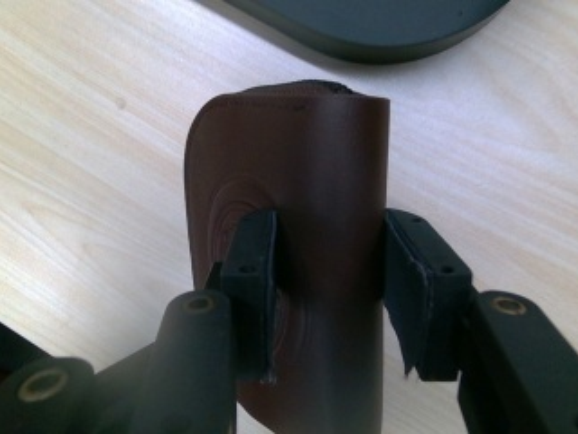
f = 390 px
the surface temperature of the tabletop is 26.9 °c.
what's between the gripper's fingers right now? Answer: a dark brown leather-look case with a rounded corner.
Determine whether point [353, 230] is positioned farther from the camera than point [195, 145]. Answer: No
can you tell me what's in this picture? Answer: a black two-fingered gripper is closed around a dark brown leather-look case on a light wood-grain surface, with part of a dark rounded object at the top edge.
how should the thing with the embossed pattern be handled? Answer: grip it gently by its sides so the surface doesn't get dented or scratched.
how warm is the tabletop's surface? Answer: 26.9 °c
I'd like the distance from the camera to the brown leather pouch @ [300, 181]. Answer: About 9.2 cm from the camera.
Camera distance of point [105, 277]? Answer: Roughly 22.1 cm from the viewpoint.
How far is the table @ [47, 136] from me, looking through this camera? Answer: 21.7 cm.
